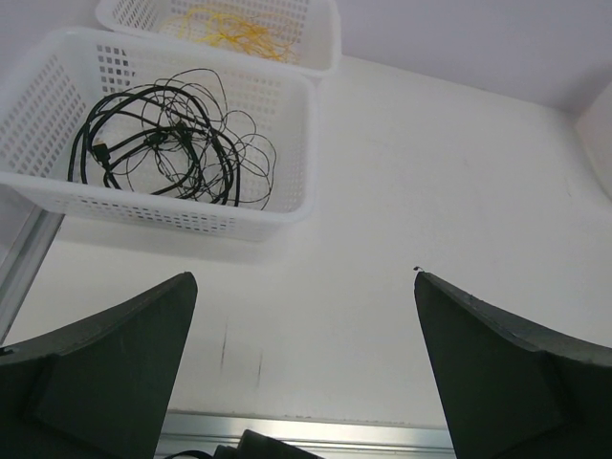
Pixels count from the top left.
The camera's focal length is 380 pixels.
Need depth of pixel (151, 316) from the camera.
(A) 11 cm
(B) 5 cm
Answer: (A) 11 cm
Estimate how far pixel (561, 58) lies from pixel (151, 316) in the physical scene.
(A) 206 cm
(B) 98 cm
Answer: (B) 98 cm
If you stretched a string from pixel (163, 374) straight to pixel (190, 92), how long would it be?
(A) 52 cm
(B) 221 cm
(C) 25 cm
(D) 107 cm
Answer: (A) 52 cm
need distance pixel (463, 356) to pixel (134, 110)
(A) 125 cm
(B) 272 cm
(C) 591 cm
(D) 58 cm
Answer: (D) 58 cm
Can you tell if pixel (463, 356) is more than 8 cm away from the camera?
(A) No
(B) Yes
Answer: (B) Yes
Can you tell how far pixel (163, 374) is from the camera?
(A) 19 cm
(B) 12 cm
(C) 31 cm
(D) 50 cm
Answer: (B) 12 cm
